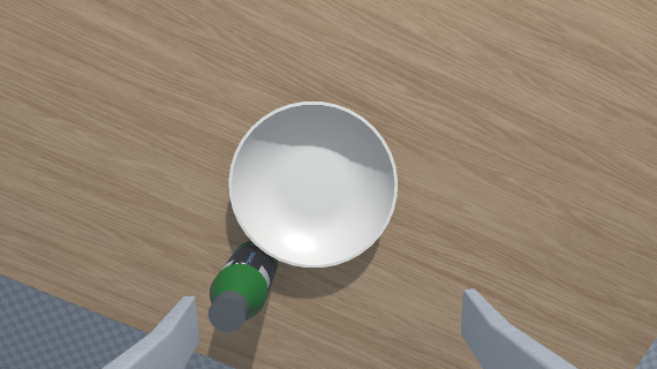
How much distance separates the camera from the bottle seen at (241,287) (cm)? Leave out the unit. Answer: 31.4
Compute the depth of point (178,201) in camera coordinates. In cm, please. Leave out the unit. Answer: 40.2
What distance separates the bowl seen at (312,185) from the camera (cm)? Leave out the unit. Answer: 39.4
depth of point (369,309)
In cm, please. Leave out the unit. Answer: 42.1
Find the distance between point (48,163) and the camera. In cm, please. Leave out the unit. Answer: 39.6
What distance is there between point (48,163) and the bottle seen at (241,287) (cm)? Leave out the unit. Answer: 26.3
